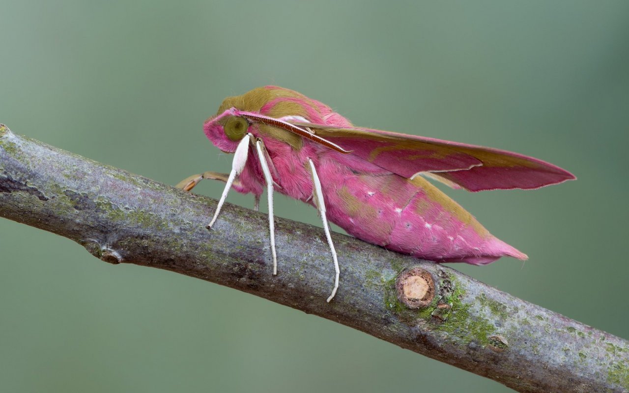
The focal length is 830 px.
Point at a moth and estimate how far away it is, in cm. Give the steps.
Position in the image: (366, 177)
Opposite edges: (206, 133), (574, 177)
Apparent size = √((574 − 206)² + (177 − 133)²) = 371 px
Real size ≈ 3.8 cm
Distance from the camera = focal length × real size ÷ apparent size = 830 × 3.8 ÷ 371 = 8.5 cm
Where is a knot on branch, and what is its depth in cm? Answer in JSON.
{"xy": [415, 288], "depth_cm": 8.0}
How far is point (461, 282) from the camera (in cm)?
8.1
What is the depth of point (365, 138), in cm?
8.2
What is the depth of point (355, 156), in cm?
8.6
